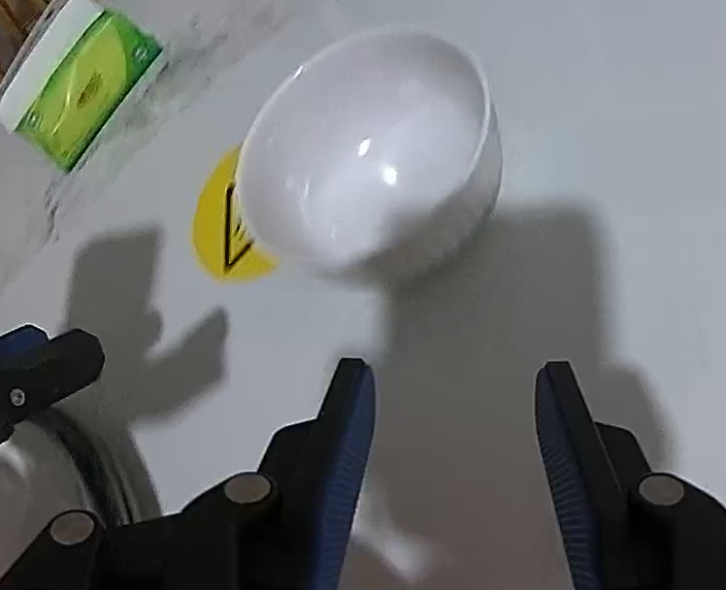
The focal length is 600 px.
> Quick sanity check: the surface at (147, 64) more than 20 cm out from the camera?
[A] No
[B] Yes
[B] Yes
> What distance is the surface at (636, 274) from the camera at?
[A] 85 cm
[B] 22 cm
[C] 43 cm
[B] 22 cm
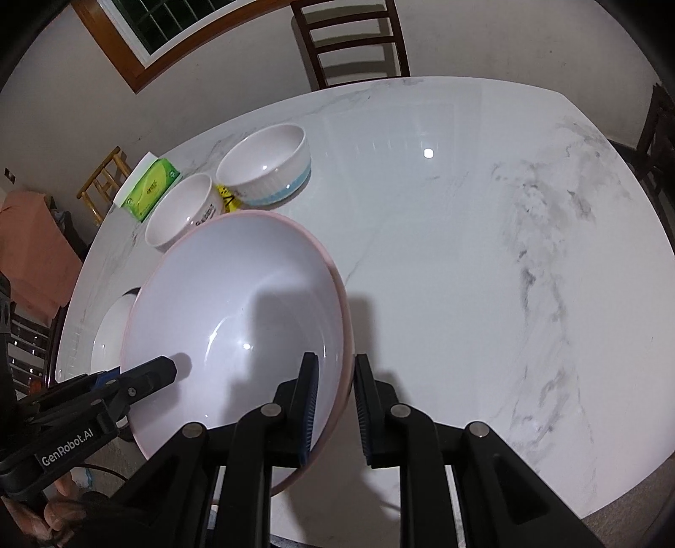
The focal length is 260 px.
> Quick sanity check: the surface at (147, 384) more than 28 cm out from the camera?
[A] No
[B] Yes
[A] No
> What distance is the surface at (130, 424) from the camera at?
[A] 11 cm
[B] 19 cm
[A] 11 cm
